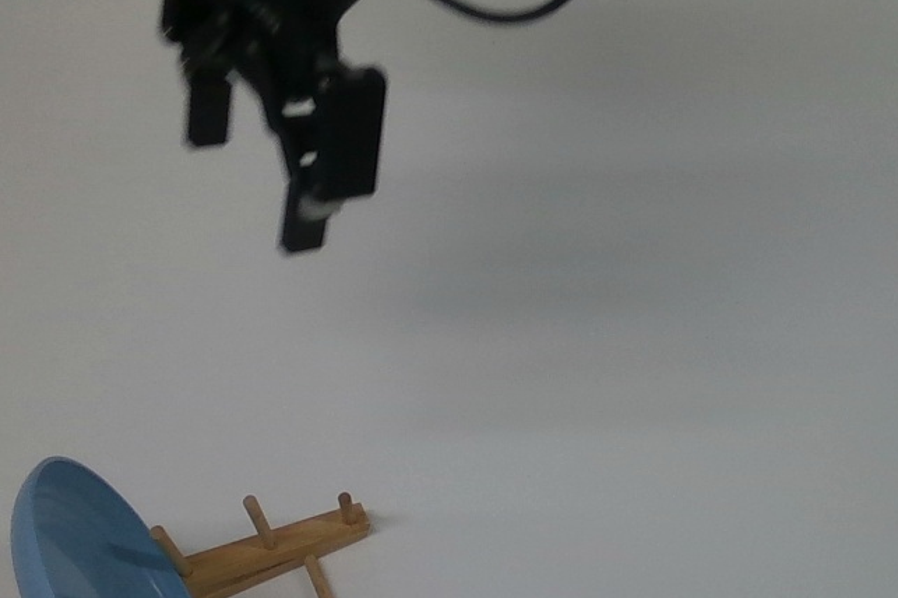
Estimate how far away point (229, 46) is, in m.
0.568
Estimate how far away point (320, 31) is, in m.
0.526
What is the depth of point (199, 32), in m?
0.573
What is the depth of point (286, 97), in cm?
55.0
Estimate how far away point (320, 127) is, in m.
0.526
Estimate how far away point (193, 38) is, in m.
0.579
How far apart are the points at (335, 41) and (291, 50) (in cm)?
2.0
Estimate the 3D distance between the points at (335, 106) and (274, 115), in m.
0.041
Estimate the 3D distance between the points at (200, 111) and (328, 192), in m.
0.121
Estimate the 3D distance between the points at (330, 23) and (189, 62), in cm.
10.8
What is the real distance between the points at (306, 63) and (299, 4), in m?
0.025
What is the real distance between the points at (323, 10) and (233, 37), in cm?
6.4
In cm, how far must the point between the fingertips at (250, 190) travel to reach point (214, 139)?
4.3
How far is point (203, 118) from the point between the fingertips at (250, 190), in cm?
4.6
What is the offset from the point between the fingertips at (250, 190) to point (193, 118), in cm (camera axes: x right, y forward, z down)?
-2.9, 0.3, -3.7
